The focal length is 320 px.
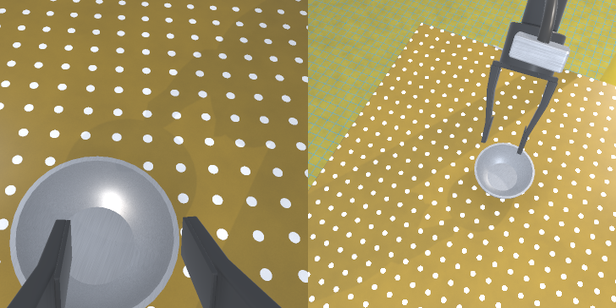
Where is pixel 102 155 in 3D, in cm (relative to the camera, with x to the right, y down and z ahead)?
(-3.8, 0.1, 23.5)

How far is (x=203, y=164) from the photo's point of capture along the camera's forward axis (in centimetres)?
24.3

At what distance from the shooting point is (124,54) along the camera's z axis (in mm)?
290

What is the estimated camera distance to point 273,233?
0.224m

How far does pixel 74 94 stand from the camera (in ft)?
0.852

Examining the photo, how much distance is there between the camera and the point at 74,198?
20.5cm

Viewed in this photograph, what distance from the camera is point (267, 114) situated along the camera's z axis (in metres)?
0.276

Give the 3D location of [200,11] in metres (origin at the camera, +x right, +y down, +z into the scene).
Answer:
(0.047, -0.147, 0.335)

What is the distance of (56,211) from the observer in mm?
199

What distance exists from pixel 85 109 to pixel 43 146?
0.152 ft

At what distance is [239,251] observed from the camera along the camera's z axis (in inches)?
8.45

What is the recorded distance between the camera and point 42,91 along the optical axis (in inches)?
10.11

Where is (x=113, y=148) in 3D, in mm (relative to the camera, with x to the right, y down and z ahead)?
(-30, -4, 239)
